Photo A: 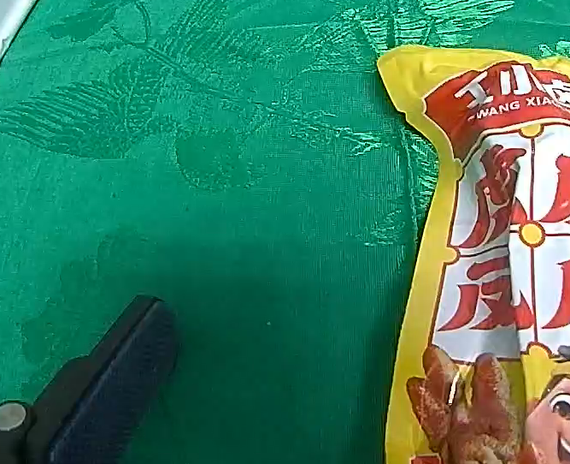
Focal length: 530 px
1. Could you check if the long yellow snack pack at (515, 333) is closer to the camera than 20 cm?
yes
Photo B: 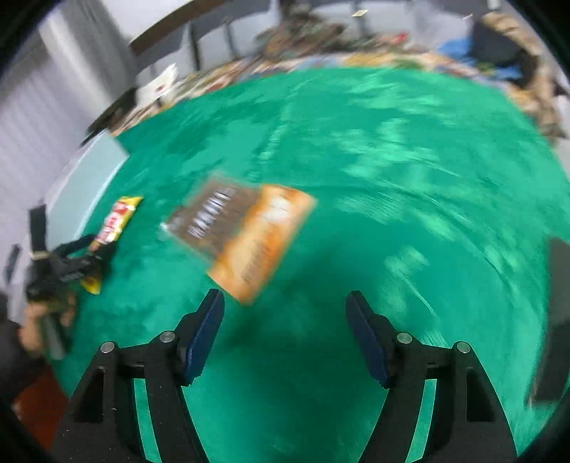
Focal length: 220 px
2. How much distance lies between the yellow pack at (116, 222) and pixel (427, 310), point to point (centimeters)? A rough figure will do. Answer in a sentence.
The distance separating the yellow pack at (116, 222) and pixel (427, 310) is roughly 41 cm.
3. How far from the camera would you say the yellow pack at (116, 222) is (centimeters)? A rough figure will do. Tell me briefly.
The depth of the yellow pack at (116, 222) is 28 cm.
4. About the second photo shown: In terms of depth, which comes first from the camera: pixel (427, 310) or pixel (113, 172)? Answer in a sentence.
Of pixel (427, 310) and pixel (113, 172), the shallower in depth is pixel (427, 310).
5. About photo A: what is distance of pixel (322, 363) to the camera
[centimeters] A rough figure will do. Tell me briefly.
Along the camera's viewing axis, pixel (322, 363) is 12 cm out.
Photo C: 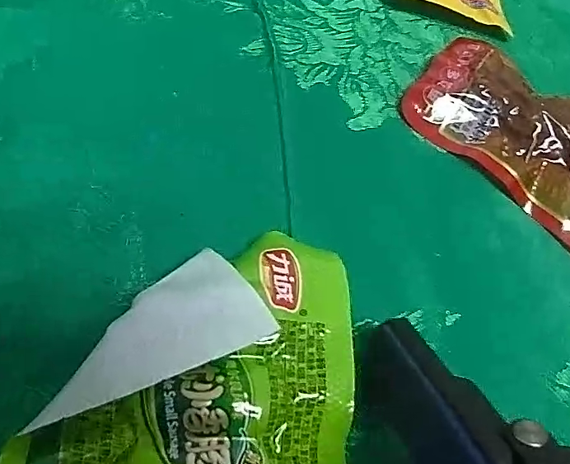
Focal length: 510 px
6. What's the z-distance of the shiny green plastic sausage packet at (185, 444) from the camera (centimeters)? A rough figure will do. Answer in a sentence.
The shiny green plastic sausage packet at (185, 444) lies at roughly 9 cm from the camera.
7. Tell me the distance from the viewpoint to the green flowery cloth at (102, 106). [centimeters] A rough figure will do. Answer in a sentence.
The z-distance from the camera to the green flowery cloth at (102, 106) is 15 cm.
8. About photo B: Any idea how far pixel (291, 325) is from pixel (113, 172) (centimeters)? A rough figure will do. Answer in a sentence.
The vector from pixel (291, 325) to pixel (113, 172) has a length of 56 cm.
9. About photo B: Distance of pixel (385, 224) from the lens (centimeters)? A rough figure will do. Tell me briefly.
Pixel (385, 224) appears at a camera distance of 16 cm.
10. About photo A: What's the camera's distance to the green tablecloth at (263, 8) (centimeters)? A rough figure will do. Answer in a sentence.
The photo places the green tablecloth at (263, 8) at a depth of 18 cm.
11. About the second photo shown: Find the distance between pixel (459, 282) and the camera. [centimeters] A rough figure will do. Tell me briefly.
Judging by eye, pixel (459, 282) is 12 cm from the camera.
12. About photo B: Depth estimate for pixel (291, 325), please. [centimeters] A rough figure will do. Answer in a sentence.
Seen from the camera, pixel (291, 325) lies at a depth of 15 cm.
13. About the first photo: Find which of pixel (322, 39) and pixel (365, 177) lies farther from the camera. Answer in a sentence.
Checking pixel (322, 39) against pixel (365, 177), the farther from the camera turns out to be pixel (322, 39).
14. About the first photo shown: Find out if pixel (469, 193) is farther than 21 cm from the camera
no
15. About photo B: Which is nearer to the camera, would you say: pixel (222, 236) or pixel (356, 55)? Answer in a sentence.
The nearer to the camera, of pixel (222, 236) and pixel (356, 55), is pixel (222, 236).
